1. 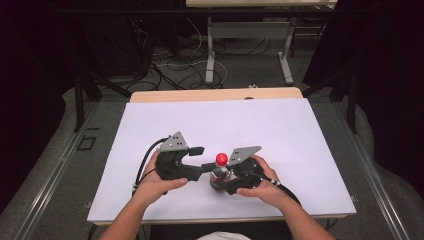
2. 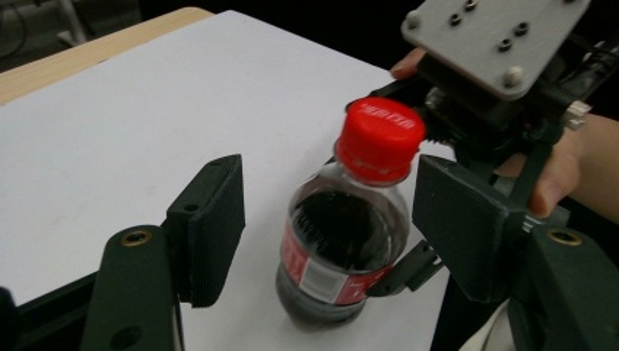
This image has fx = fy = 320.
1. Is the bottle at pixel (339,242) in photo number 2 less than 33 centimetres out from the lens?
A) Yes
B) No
A
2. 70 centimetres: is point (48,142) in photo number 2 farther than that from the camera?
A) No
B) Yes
A
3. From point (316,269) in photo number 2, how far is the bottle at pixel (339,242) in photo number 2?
1.9 centimetres
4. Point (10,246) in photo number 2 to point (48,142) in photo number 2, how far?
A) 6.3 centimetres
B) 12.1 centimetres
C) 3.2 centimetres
B
